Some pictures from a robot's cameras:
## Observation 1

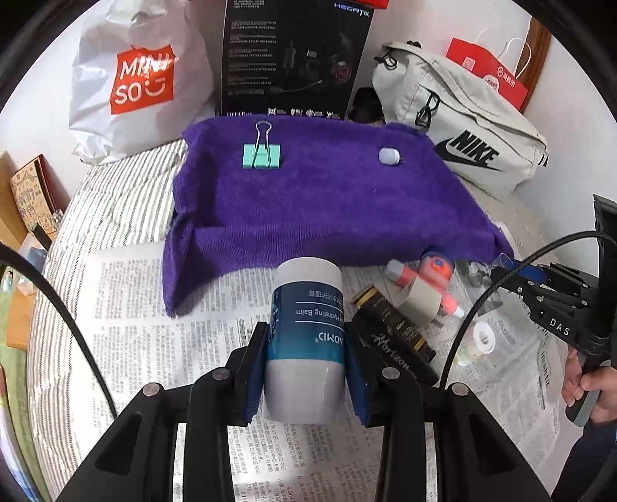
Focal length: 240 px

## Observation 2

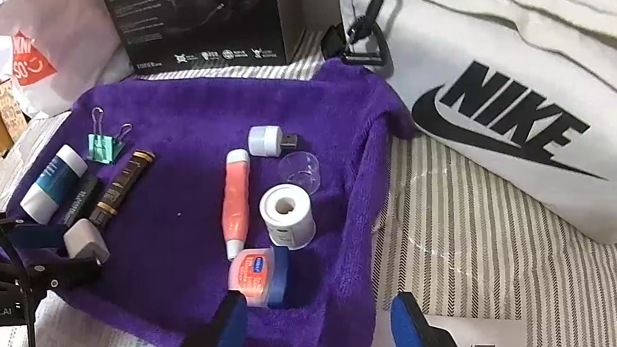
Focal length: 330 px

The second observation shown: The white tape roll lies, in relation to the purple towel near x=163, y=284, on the right side of it in the image.
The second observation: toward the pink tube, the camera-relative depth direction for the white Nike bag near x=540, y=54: farther
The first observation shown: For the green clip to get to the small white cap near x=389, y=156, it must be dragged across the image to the right.
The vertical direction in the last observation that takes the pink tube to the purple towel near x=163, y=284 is down.
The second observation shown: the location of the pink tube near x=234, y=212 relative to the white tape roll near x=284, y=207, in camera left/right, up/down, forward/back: 3.5 centimeters left, 0.3 centimeters down and 1.5 centimeters forward
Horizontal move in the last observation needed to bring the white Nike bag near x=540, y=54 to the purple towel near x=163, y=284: left.
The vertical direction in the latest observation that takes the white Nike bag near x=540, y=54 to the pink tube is down.
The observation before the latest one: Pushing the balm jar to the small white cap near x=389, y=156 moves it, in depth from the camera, farther
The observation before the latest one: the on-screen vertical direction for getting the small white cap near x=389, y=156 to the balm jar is down
